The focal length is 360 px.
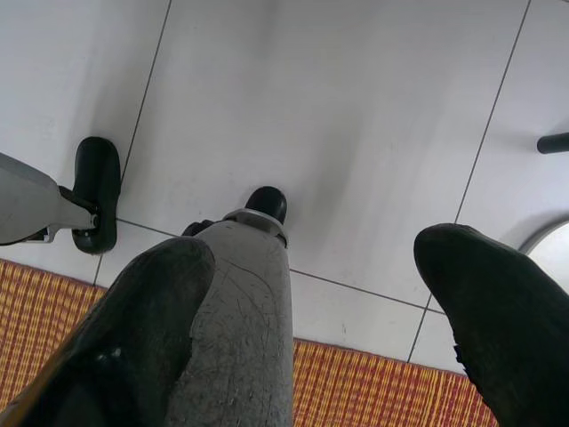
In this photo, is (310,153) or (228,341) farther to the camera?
(310,153)

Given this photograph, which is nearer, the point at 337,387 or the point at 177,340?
the point at 177,340

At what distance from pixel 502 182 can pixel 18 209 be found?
0.66 metres

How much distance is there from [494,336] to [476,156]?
58.8 centimetres

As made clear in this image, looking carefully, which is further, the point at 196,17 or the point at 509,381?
the point at 196,17

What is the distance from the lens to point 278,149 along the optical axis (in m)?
0.58

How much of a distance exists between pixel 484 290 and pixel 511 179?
0.62m

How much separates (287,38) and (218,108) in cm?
15.6

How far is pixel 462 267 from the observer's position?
8.1 centimetres

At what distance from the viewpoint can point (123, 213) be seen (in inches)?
22.77

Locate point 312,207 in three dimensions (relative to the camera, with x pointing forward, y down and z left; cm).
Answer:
(58.0, 0.4, -4.5)

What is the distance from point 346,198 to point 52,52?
1.695 ft

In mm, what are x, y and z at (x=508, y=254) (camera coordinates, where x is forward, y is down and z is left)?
(75, 11, -47)

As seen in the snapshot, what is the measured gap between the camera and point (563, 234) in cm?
58.7

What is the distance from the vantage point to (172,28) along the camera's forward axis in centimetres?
56.6

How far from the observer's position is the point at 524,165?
0.59 m

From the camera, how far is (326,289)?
0.59 metres

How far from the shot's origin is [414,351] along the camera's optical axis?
1.968 feet

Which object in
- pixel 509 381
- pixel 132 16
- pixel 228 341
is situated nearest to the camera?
pixel 509 381

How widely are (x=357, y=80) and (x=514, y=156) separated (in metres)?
0.29

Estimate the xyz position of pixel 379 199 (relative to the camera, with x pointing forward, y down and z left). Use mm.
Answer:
(581, -9, -153)

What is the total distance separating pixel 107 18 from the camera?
56.3 cm

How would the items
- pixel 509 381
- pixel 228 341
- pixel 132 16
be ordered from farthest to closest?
pixel 132 16 → pixel 228 341 → pixel 509 381
